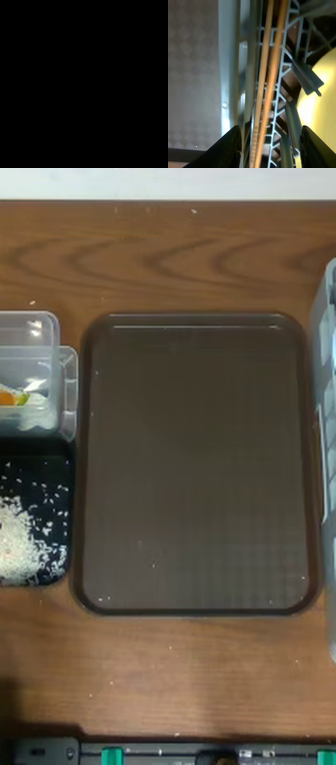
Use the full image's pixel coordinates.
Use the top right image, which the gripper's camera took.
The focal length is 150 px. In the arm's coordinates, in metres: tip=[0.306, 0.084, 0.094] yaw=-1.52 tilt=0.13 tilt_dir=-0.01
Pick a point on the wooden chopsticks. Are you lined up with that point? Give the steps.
Wooden chopsticks: at (270, 70)
Spot straight below the gripper: (269, 89)
Error right in the picture: about 0.002 m
Error up in the picture: about 0.024 m
Picture right, in the arm's axes = (cos(yaw), sin(yaw)) = (cos(-1.52), sin(-1.52)) = (0.051, -0.999)
Picture up, in the arm's axes = (-sin(yaw), cos(yaw)) = (0.999, 0.051)
Move = error right * picture right + error up * picture up = 0.002 * (0.051, -0.999) + 0.024 * (0.999, 0.051) = (0.024, -0.001) m
Target = tip + move = (0.306, 0.084) + (0.024, -0.001) = (0.330, 0.083) m
Distance to move = sqrt(0.024^2 + (-0.001)^2) = 0.024 m
Lined up (within 0.02 m)? 0.024 >= 0.02, so no
